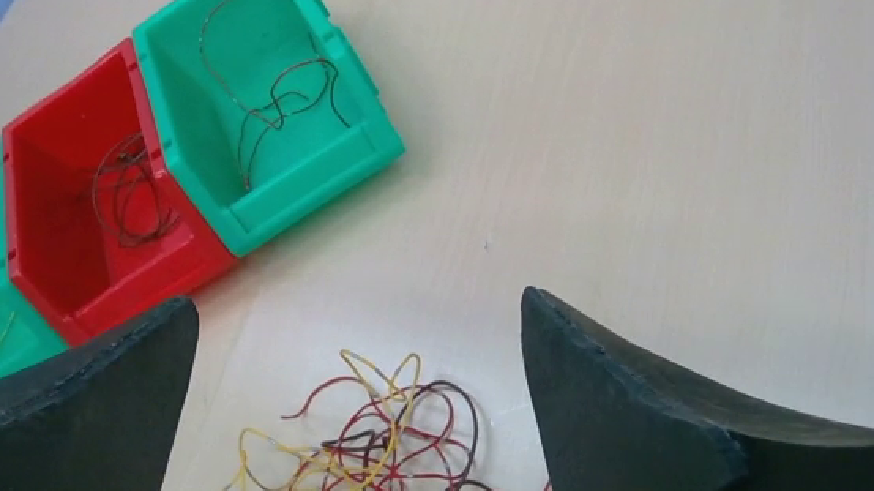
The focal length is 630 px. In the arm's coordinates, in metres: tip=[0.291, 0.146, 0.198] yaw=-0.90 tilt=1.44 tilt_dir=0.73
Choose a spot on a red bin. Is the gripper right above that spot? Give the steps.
Red bin: at (108, 237)
Where the gripper would land: (524, 453)
Offset right in the image ≈ -0.287 m
Offset up in the image ≈ 0.179 m
Image right, in the arm's axes = (cos(yaw), sin(yaw)) = (cos(-0.90), sin(-0.90)) = (0.622, -0.783)
Image up, in the arm's axes = (-sin(yaw), cos(yaw)) = (0.783, 0.622)
Move = offset right · image right + offset up · image up = -0.287 · (0.622, -0.783) + 0.179 · (0.783, 0.622) = (-0.038, 0.336) m
Goal = tip + move = (0.291, 0.146) + (-0.038, 0.336) = (0.253, 0.482) m
Length of the move = √((-0.038)² + 0.336²) = 0.338 m
Lined up (within 0.02 m)? 0.338 ≥ 0.02, so no
